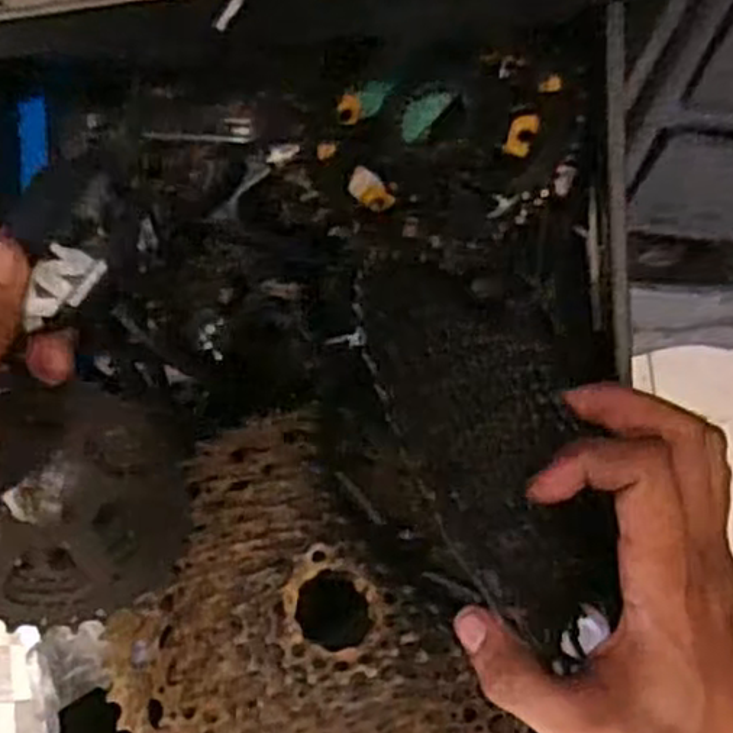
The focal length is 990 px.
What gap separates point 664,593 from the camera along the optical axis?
0.34 meters

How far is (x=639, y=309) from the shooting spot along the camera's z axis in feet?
3.06

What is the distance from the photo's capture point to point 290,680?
395 millimetres

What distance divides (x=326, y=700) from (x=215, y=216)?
257 millimetres

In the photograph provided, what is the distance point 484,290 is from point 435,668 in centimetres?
19.2

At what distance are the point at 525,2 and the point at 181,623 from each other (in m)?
0.34

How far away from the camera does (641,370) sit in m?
1.22

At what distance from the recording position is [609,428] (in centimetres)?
37.6

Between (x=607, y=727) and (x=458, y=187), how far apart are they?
0.29 m

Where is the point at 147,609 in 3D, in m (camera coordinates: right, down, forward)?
(-0.094, 0.105, 0.417)

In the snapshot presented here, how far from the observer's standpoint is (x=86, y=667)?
17.19 inches

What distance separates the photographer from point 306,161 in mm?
524

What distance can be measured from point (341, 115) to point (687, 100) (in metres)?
0.20

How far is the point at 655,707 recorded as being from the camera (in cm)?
34.7

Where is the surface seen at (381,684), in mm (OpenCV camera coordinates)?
(6, 130, 397)

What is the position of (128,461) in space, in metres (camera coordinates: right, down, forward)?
(-0.108, 0.043, 0.443)

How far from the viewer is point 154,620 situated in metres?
0.42
